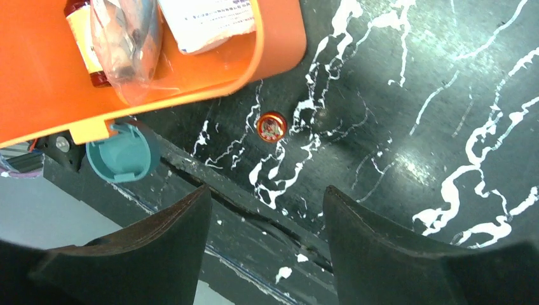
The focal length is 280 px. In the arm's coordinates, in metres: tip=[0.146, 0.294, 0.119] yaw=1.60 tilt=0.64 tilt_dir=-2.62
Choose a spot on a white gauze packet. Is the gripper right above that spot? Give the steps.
White gauze packet: at (204, 21)
Going straight down, the gripper lands at: (305, 141)
Offset right in the image ≈ -0.055 m
Offset up in the image ≈ 0.091 m
Image right, in the arm's axes = (cos(yaw), sin(yaw)) = (cos(1.60), sin(1.60)) = (-0.029, 1.000)
Image up, in the arm's axes = (-sin(yaw), cos(yaw)) = (-1.000, -0.029)
Move = offset right × image right + offset up × image up = -0.055 × (-0.029, 1.000) + 0.091 × (-1.000, -0.029) = (-0.089, -0.058) m
Goal = tip + move = (0.146, 0.294) + (-0.089, -0.058) = (0.057, 0.236) m
Length of the move = √((-0.089)² + (-0.058)²) = 0.106 m
Lined up (within 0.02 m)? 0.106 ≥ 0.02, so no
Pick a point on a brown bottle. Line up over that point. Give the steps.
Brown bottle: at (74, 12)
Going straight down, the gripper lands at: (305, 141)
Offset right in the image ≈ -0.180 m
Offset up in the image ≈ 0.104 m
Image right, in the arm's axes = (cos(yaw), sin(yaw)) = (cos(1.60), sin(1.60)) = (-0.029, 1.000)
Image up, in the arm's axes = (-sin(yaw), cos(yaw)) = (-1.000, -0.029)
Move = offset right × image right + offset up × image up = -0.180 × (-0.029, 1.000) + 0.104 × (-1.000, -0.029) = (-0.099, -0.183) m
Goal = tip + move = (0.146, 0.294) + (-0.099, -0.183) = (0.047, 0.111) m
Length of the move = √((-0.099)² + (-0.183)²) = 0.208 m
Lined up to begin with (within 0.02 m)? 0.208 ≥ 0.02, so no
